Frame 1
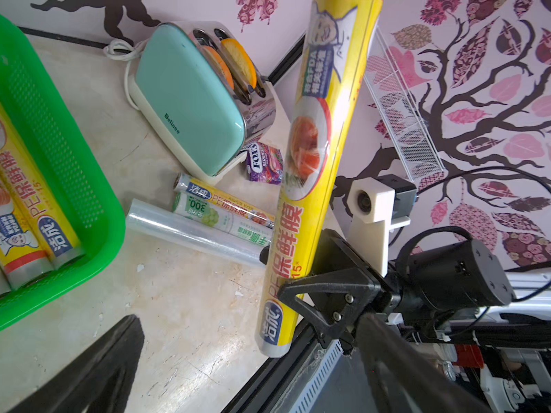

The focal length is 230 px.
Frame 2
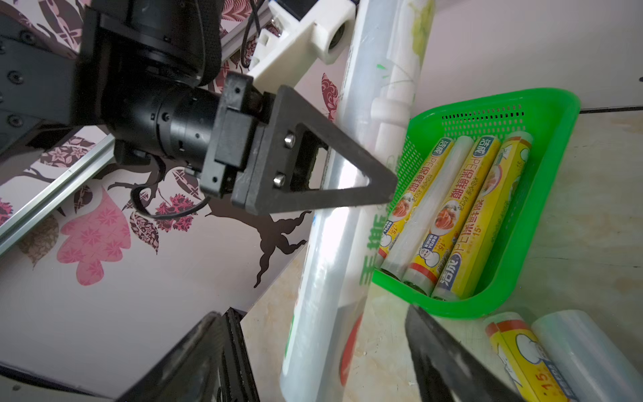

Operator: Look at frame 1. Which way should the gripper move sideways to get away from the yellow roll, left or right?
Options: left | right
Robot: right
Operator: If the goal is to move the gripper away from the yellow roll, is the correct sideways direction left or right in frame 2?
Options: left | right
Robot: left
